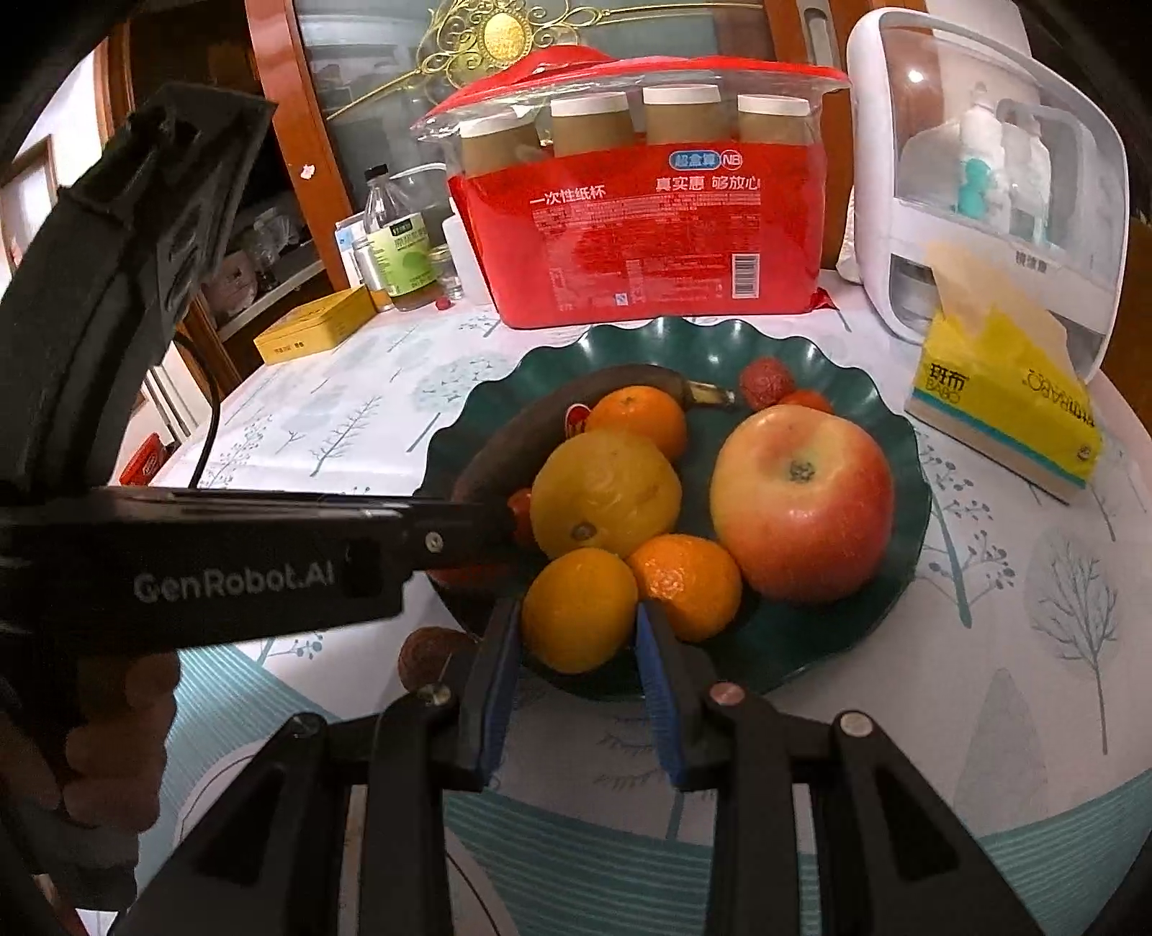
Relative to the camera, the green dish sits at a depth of 133 mm.
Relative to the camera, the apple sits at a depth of 121 mm.
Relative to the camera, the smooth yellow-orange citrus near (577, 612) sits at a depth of 112 mm.
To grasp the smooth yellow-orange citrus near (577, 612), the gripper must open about 36 mm.
